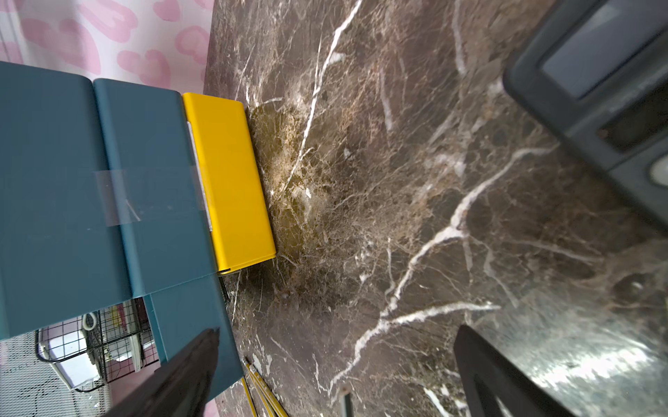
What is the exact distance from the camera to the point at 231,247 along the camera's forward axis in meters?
0.261

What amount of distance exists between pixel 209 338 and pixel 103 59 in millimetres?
510

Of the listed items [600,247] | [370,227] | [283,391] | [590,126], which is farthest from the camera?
[283,391]

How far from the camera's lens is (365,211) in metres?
0.201

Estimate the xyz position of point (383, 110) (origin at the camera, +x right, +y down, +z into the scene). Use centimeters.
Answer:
(3.9, -6.9, 17.6)

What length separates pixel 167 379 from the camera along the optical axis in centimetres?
6.9

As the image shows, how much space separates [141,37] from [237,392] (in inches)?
26.84

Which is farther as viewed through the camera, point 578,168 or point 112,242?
point 112,242

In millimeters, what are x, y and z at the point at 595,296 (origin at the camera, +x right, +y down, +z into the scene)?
(124, 38, 109)

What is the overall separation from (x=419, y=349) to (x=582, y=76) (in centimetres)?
17.6

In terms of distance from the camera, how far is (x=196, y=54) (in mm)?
433

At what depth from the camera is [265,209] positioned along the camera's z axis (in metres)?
0.304

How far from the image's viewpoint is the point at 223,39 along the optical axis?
0.353 meters

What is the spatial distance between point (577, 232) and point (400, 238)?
0.094 meters

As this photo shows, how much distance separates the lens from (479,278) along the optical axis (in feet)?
0.470

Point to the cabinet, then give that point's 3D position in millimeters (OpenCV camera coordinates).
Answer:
(54, 180), at (-227, -22, 191)

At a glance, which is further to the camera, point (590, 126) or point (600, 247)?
point (600, 247)

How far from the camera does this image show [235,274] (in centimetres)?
44.9
